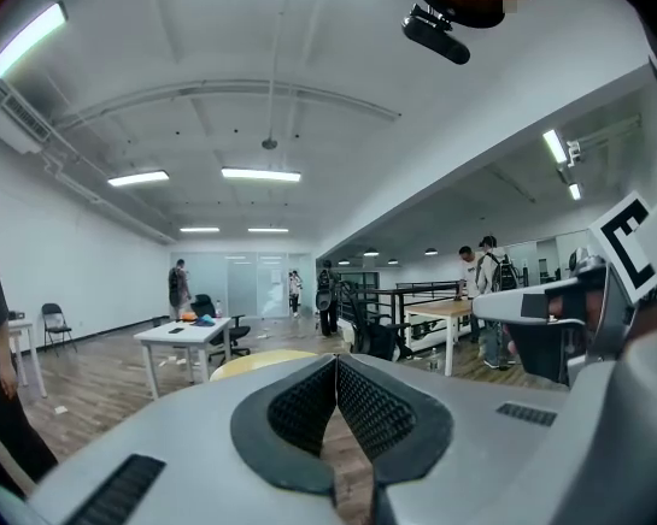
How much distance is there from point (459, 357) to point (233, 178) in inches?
229.41

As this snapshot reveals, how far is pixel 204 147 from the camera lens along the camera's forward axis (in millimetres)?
2818

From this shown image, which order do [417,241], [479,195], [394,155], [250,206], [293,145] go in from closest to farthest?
[394,155]
[293,145]
[479,195]
[250,206]
[417,241]

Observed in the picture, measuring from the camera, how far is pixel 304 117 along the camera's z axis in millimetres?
2461

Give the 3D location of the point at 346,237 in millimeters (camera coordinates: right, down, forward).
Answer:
(410, -565, 4115)

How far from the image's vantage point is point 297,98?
188.0cm

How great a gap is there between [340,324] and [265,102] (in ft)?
15.519

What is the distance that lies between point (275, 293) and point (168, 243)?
13.528 ft

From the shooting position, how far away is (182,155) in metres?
2.878

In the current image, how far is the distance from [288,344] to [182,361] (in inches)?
73.63

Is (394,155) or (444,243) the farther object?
(444,243)

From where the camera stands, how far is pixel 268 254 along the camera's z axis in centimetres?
596.7

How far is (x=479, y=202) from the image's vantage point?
15.013 ft

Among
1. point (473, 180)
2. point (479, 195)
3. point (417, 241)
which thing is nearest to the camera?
point (473, 180)

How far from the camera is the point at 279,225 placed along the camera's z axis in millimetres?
6159

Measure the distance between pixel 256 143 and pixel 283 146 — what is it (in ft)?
1.719

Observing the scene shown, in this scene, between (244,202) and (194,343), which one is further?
(244,202)

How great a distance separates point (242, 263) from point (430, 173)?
5.658 meters

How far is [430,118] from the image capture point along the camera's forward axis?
1640 millimetres

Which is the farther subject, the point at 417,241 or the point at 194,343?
the point at 417,241

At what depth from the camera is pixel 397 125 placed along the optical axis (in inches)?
87.92

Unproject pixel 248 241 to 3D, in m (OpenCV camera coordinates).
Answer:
(-2.667, -0.712, 5.854)

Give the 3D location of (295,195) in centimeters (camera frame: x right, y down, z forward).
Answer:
(-97.1, -199.1, 522.2)
